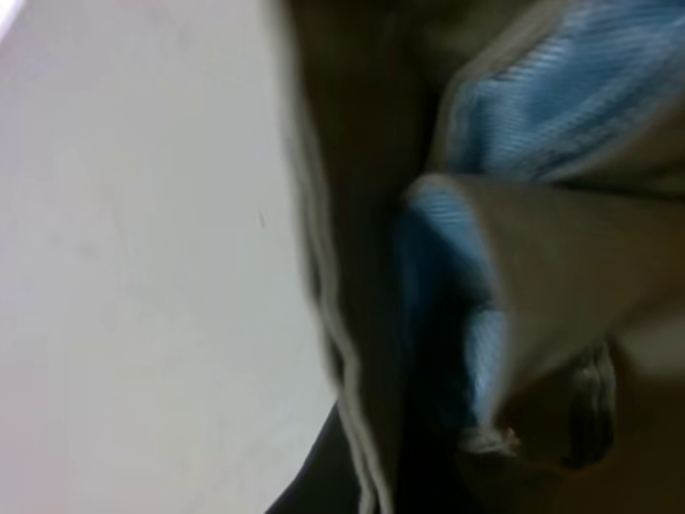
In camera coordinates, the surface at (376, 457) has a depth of sixty-five millimetres.
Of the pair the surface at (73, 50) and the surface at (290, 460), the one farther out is the surface at (290, 460).
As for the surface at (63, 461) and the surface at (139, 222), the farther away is the surface at (63, 461).
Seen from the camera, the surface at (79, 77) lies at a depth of two hundred thirteen millimetres.
